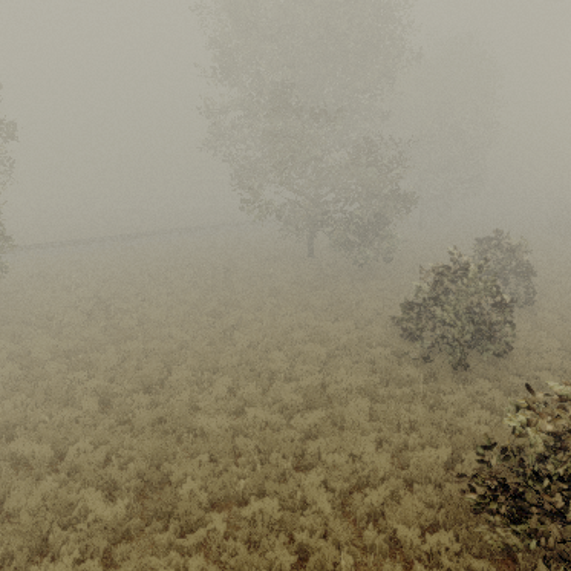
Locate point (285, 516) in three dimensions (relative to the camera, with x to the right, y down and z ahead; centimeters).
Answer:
(3, 396, 864)

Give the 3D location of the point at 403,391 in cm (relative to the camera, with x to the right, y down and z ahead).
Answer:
(316, 278, 1292)

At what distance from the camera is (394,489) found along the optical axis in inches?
366

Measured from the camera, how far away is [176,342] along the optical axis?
56.2 feet

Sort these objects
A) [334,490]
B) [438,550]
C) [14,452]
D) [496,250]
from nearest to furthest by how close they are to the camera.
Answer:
[438,550]
[334,490]
[14,452]
[496,250]

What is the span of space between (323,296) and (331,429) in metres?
12.2

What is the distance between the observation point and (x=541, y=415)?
5949 millimetres

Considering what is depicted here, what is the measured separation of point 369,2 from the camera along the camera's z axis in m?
24.2

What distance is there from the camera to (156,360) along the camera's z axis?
15.7m

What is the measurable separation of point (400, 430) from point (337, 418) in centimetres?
157

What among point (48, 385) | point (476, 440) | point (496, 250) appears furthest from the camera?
point (496, 250)

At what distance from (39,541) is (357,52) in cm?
2446

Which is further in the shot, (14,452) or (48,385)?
(48,385)

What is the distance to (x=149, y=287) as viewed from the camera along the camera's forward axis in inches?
998

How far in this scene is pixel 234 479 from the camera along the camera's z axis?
9.56 metres

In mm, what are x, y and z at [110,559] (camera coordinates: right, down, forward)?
(-2805, 4445, 8404)

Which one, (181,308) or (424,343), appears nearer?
(424,343)

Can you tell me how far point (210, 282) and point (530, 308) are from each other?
15.5m

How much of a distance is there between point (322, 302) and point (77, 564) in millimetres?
14783

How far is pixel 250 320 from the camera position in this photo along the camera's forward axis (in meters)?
19.1

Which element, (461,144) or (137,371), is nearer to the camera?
(137,371)

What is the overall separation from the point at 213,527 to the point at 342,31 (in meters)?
25.4
